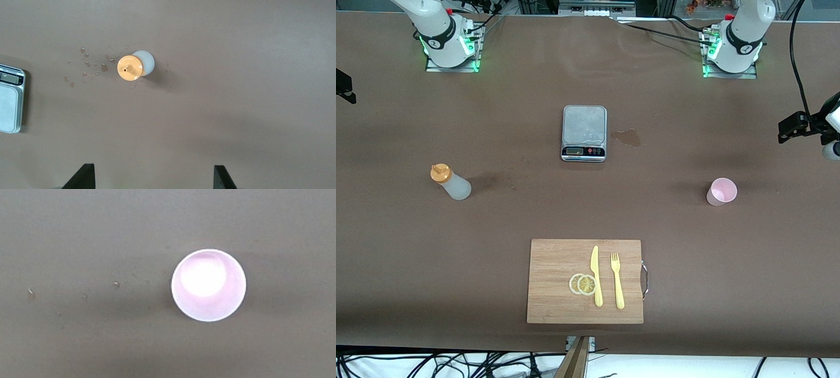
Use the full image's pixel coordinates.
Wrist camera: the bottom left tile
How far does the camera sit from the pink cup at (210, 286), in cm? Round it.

I'd estimate 52 cm.

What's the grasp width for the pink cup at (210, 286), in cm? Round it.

Best guess: 9 cm.

